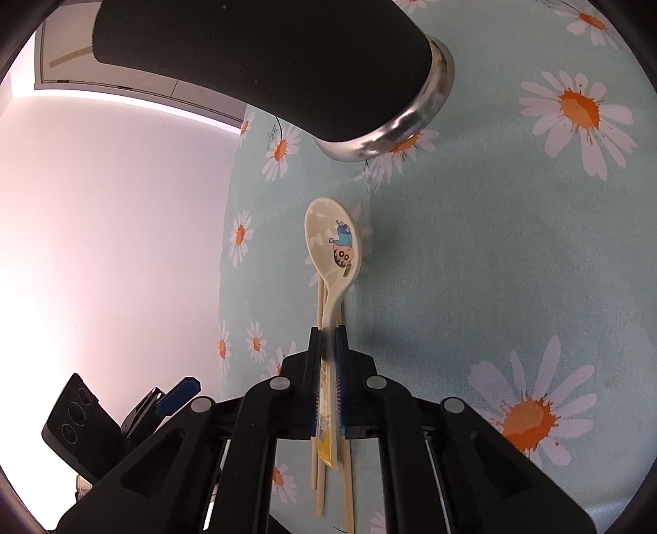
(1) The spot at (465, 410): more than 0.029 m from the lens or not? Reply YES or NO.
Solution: YES
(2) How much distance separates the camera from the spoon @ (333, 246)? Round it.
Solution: Somewhere near 0.13 m.
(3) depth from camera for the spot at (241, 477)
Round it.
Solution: It's about 0.04 m away.
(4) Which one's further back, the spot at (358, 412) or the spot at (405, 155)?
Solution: The spot at (405, 155) is more distant.
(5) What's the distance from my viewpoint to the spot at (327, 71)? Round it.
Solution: Roughly 0.08 m.
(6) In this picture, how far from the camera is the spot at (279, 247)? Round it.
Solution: 0.19 m from the camera.
